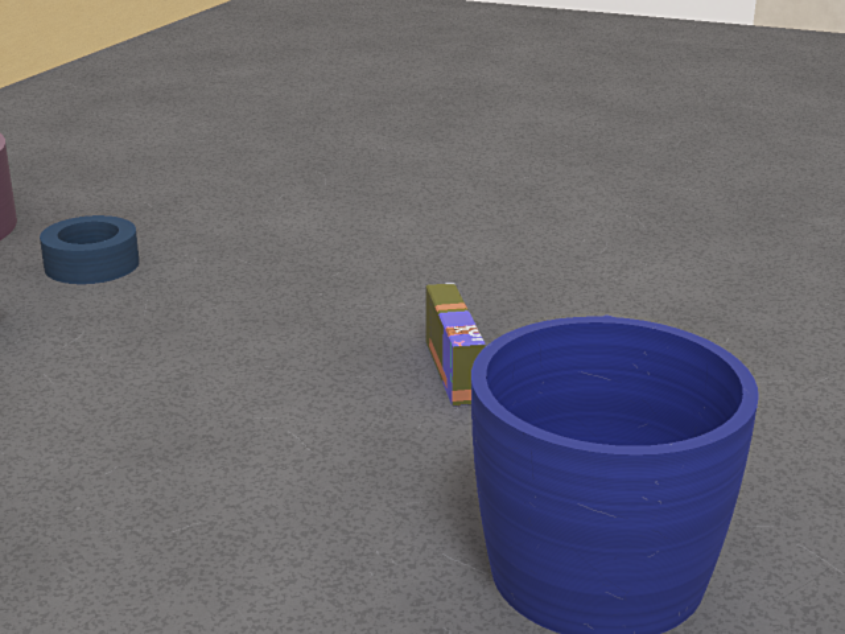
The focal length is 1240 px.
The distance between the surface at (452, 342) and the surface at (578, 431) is 8.9 centimeters.
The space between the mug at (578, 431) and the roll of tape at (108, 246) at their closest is 28.2 centimeters.
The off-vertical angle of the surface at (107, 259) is 0°.
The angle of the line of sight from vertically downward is 64°.
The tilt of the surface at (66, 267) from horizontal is 90°.
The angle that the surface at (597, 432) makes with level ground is 82°.
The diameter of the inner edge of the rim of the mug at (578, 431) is 8.2 centimeters.
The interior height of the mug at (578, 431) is 7.3 centimeters.
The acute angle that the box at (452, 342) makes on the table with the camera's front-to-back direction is 11°.
